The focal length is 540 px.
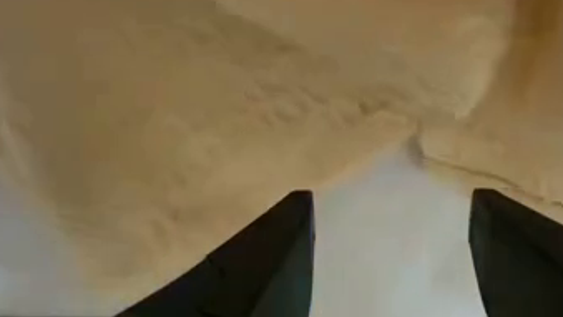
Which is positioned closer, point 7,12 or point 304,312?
point 304,312

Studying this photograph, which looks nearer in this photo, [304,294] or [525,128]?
[304,294]

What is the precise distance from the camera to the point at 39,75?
14.0 centimetres

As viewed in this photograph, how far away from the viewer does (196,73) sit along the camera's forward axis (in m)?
0.152

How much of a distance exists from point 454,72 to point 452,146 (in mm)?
28

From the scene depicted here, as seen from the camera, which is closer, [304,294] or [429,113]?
[304,294]

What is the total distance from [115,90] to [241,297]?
99 mm

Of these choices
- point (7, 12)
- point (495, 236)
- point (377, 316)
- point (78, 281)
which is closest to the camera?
point (495, 236)

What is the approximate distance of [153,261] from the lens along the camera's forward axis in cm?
17.1

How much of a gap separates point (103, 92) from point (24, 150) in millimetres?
25

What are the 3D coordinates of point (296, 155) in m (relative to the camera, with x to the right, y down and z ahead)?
(0.005, -0.001, 0.172)

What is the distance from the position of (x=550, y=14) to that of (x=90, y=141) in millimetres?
147

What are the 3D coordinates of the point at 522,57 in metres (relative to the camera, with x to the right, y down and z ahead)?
(0.082, -0.034, 0.173)

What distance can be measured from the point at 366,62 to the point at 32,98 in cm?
9.3

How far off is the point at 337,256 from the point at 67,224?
89 millimetres

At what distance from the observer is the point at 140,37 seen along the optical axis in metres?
0.144

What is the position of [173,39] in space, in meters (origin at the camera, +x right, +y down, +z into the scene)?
(-0.029, -0.033, 0.147)

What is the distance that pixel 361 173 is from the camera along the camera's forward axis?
18.2 centimetres

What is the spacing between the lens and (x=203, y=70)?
15.3cm

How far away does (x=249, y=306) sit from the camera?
63 mm

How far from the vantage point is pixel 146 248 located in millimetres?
169

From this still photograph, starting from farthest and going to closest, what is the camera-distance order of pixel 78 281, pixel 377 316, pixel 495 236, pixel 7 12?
pixel 377 316
pixel 78 281
pixel 7 12
pixel 495 236

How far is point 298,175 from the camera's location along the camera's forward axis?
175 mm
